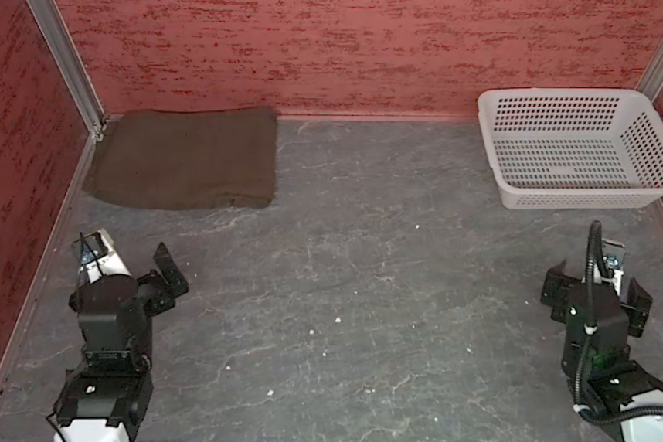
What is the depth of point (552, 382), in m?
0.879
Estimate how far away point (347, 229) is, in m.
1.059
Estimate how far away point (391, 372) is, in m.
0.886
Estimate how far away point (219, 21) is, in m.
1.073
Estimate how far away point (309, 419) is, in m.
0.839
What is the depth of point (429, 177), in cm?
114.5
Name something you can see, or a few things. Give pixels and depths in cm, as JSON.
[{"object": "white perforated plastic basket", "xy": [608, 147], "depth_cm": 118.1}]
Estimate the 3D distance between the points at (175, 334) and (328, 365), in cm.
25.7
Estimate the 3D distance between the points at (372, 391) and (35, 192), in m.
0.710
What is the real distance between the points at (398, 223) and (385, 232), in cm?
3.0
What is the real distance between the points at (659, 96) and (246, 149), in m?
0.876
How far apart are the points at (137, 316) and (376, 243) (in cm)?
50.5
